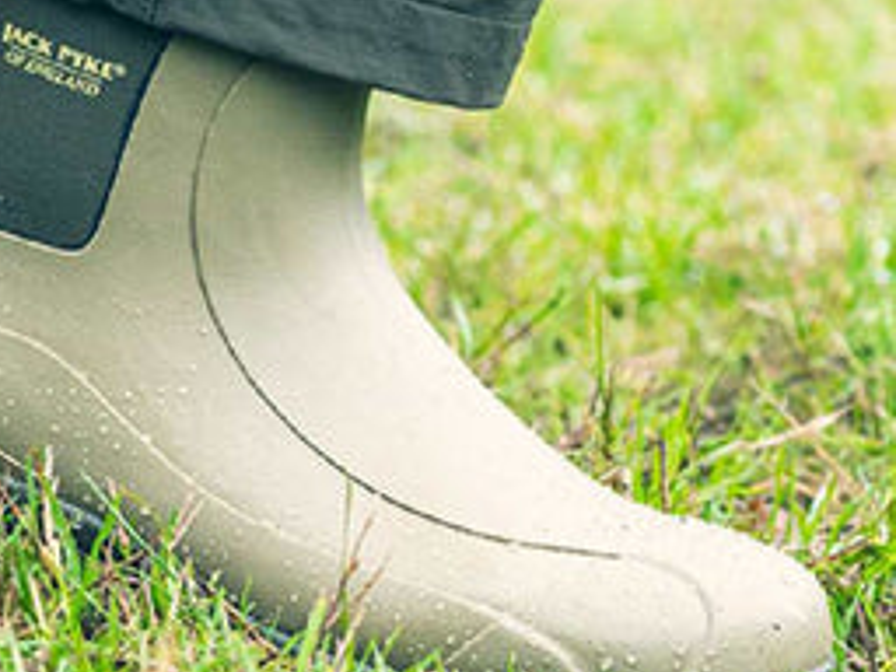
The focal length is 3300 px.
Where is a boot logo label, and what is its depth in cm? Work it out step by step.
Location: (57, 61)
Edge pixels: (1, 40), (113, 82)
Apparent size = √((113 − 1)² + (82 − 40)²) = 120 px
Physical size ≈ 3.4 cm
Distance = focal length × physical size ÷ apparent size = 3300 × 3.4 ÷ 120 = 93.5 cm
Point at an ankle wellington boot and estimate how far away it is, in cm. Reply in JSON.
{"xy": [257, 372], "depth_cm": 94.9}
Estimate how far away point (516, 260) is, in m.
1.223
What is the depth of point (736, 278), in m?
1.222
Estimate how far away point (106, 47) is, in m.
0.918
